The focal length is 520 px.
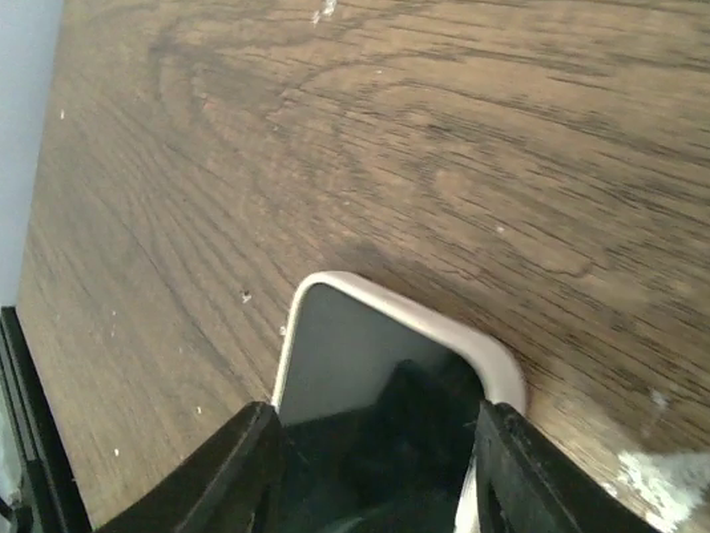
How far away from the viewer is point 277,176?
0.188 meters

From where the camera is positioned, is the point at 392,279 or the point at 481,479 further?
the point at 392,279

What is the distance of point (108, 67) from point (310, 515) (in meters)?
0.300

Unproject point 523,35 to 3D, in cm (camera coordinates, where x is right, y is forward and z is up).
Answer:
(3.9, 11.7, 5.4)

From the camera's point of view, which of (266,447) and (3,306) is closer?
(266,447)

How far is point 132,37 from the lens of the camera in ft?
0.979

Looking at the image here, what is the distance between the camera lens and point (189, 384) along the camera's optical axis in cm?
23.6

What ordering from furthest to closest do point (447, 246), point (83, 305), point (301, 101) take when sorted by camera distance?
point (83, 305), point (301, 101), point (447, 246)

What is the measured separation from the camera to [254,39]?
201 millimetres

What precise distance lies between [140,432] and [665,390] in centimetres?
25.6

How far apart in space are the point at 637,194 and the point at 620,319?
0.025 m

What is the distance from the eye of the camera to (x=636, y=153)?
0.099 meters

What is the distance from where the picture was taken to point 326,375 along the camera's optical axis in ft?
0.485

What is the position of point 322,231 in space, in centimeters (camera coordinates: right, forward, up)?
(-1.0, 16.9, 1.1)

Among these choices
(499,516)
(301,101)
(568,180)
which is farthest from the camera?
(301,101)

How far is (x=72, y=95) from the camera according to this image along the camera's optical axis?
1.255ft

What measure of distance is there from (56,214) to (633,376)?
422 millimetres

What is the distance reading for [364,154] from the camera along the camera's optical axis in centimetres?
15.5

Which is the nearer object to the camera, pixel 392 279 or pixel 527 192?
pixel 527 192

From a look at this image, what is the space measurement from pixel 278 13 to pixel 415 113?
0.085 meters

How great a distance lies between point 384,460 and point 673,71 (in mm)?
107

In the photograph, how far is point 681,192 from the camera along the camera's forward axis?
0.306 ft

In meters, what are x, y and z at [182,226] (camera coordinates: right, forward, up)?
(-0.080, 0.244, 0.019)
